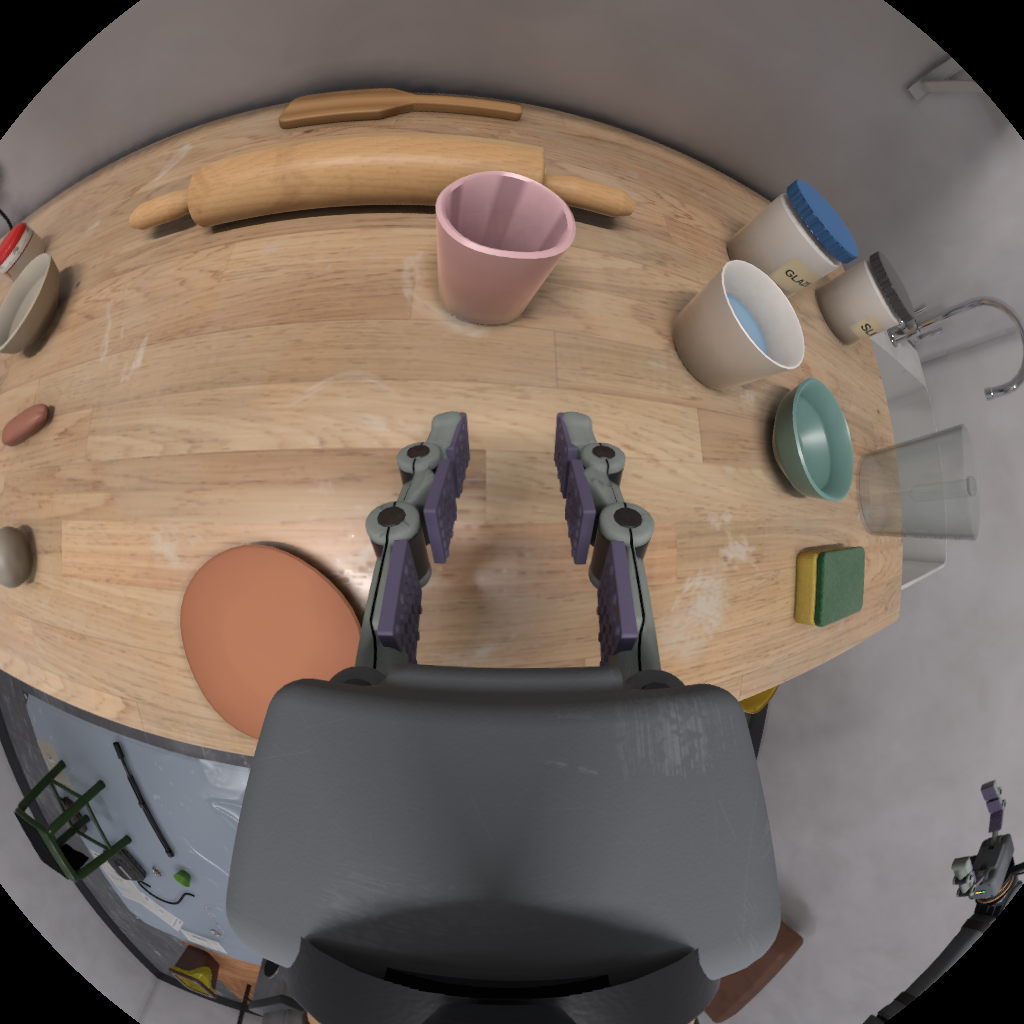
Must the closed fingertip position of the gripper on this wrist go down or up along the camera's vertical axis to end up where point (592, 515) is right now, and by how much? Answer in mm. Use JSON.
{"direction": "down", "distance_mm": 20}

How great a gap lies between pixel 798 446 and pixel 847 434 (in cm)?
9.8

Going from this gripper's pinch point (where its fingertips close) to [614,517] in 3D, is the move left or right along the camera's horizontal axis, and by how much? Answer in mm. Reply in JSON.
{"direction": "right", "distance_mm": 27}

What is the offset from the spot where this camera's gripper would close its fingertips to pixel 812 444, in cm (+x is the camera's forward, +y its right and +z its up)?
(13.2, 27.7, 4.3)

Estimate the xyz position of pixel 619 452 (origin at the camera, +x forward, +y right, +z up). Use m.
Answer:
(0.121, 0.035, 0.020)

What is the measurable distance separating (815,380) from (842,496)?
0.10 m

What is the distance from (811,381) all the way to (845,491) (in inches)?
3.80

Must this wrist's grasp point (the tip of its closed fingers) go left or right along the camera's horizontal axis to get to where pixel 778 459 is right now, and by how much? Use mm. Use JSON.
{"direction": "right", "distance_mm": 213}

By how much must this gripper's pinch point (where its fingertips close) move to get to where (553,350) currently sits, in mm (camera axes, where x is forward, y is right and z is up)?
(91, 27, 85)

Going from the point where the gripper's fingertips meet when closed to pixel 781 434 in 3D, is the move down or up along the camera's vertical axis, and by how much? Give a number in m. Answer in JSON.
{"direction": "up", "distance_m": 0.040}

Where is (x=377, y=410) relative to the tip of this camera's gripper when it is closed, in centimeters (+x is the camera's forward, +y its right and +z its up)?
(6.4, -7.6, 3.9)

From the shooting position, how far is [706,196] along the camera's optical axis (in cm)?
29.3

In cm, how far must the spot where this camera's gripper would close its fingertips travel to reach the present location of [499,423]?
8.6

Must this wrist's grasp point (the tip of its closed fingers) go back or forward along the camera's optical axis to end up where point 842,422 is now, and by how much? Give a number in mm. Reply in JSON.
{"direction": "forward", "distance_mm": 106}

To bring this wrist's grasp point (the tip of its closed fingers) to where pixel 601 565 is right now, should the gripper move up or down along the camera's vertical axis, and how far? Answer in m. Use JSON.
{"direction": "down", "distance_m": 0.034}

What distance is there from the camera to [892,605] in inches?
12.97

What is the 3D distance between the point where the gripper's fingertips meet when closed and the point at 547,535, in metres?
0.09

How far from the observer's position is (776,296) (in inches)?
8.17

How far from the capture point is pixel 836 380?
314 millimetres

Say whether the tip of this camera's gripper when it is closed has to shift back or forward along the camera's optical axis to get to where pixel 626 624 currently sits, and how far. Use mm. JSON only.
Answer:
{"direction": "back", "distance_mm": 65}
